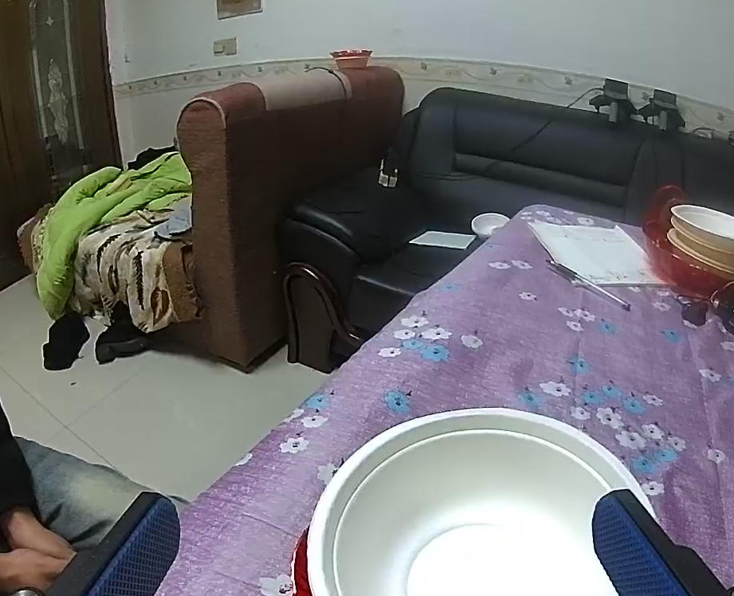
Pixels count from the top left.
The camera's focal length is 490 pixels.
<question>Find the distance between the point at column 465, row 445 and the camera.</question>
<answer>About 23.7cm.</answer>
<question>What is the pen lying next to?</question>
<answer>The pen is lying beside the white paper on the table.</answer>
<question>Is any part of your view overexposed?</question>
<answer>Yes, the inside bottom of the nearest bowl.</answer>
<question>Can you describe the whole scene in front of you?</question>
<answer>You are looking over a table with a purple floral cloth, with a large white bowl close to your gripper and paper, a pen and some stacked bowls farther back. Behind it are a black sofa and a brown sofa, the brown one with a bright green cover and a patterned blanket near it. A person's hands and jeans are partly visible at the lower left.</answer>
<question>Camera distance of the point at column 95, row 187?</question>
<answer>About 206.3cm.</answer>
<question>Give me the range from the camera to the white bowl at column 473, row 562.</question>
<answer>About 20.9cm.</answer>
